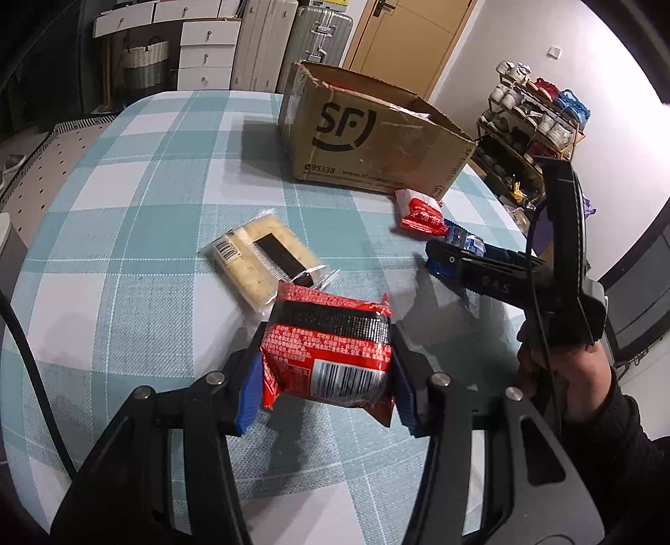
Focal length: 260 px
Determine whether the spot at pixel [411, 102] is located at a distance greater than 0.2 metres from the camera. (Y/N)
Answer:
Y
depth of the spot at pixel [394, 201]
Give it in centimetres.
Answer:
Around 29.4 centimetres
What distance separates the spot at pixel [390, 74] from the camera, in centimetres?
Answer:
Around 182.9 centimetres
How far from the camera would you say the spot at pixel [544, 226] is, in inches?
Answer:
Around 39.7 inches
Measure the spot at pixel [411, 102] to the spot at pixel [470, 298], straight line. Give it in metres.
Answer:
Around 0.307 metres
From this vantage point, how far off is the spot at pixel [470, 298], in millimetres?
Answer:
Around 233 millimetres
